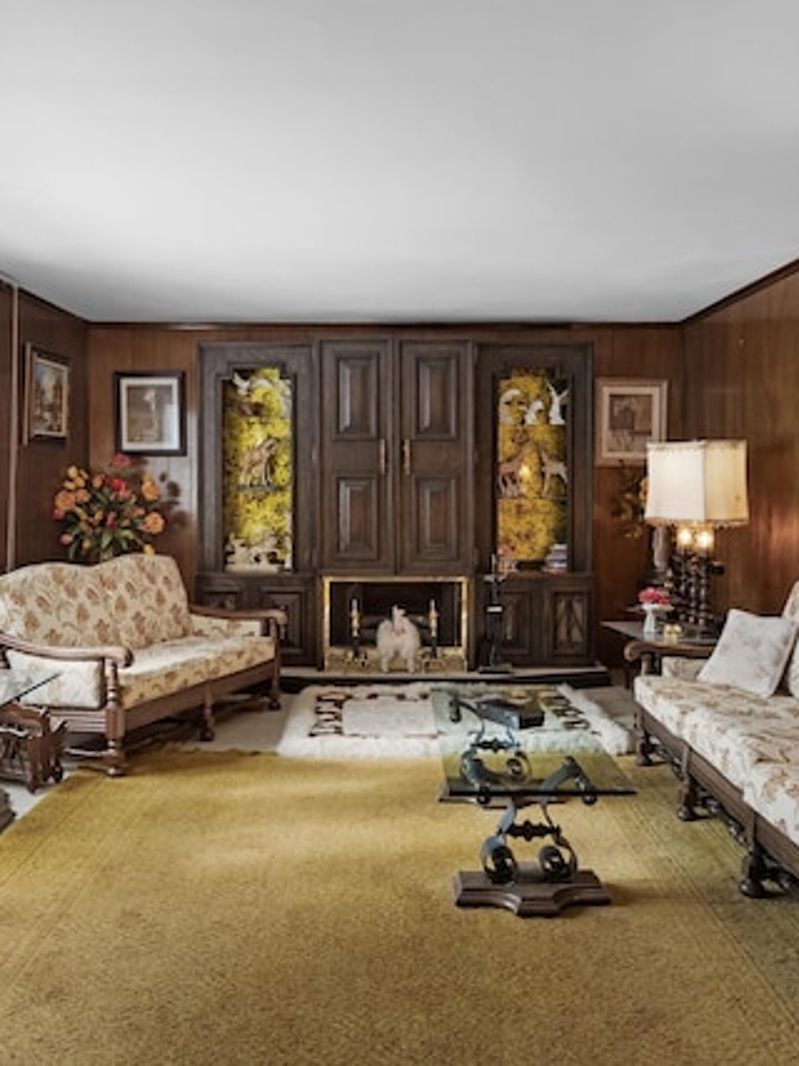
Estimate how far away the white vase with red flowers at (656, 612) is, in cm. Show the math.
Edges: (649, 586), (656, 639)
Real size ~ 28.2 cm
Size in pixels = sqrt((656 - 649)**2 + (639 - 586)**2) = 53 px
Focal length ~ 1040 px
Distance = focal length * real size / size in pixels = 1040 * 28.2 / 53 = 553.4 cm
